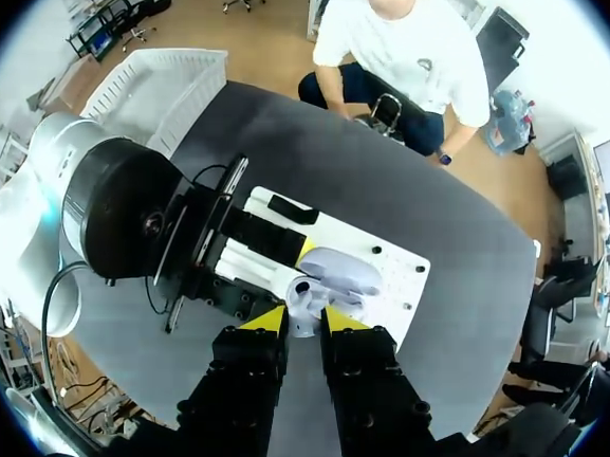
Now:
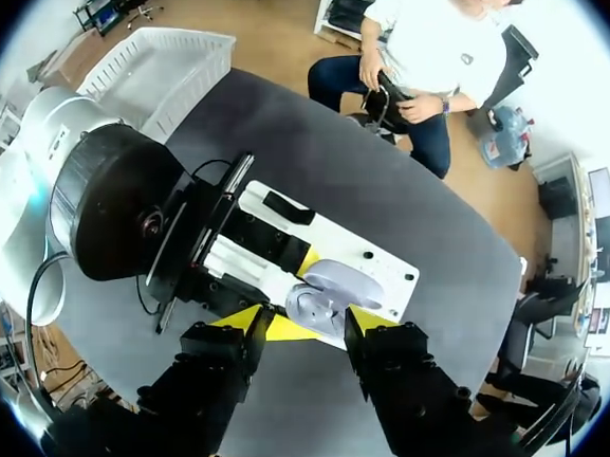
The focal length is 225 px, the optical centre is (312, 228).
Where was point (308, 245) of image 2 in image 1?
[303, 237]
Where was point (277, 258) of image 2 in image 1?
[275, 252]
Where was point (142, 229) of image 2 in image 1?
[144, 228]
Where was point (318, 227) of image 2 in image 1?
[323, 226]
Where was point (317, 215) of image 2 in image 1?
[321, 214]
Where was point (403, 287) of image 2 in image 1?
[414, 279]
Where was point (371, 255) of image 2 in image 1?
[380, 250]
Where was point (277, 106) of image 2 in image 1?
[273, 113]
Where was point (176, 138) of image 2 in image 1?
[180, 152]
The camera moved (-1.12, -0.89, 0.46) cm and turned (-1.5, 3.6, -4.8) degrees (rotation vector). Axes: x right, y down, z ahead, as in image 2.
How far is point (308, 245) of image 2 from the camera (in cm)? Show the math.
Match in image 1: (303, 237)
Lens distortion: small
With the camera's turn undone = (303, 237) rotated by (1.5, -3.6, 4.8) degrees = (288, 230)
Disparity in x = 288 − 308 = -20 px
Pixels from centre = 288 − 312 = -24 px
Depth = (focal length × move right − pixels from centre × move ahead) / disparity = (225 × (-1.12) − (-24) × 0.46) / (-20) = (-252 − (-11.04)) / (-20) = -240.96 / (-20) = 12.0 cm
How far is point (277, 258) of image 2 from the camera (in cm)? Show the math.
Match in image 1: (275, 252)
Lens distortion: small
With the camera's turn undone = (275, 252) rotated by (1.5, -3.6, 4.8) degrees = (259, 243)
Disparity in x = 259 − 277 = -18 px
Pixels from centre = 259 − 312 = -53 px
Depth = (focal length × move right − pixels from centre × move ahead) / disparity = (225 × (-1.12) − (-53) × 0.46) / (-18) = (-252 − (-24.38)) / (-18) = -227.62 / (-18) = 12.6 cm
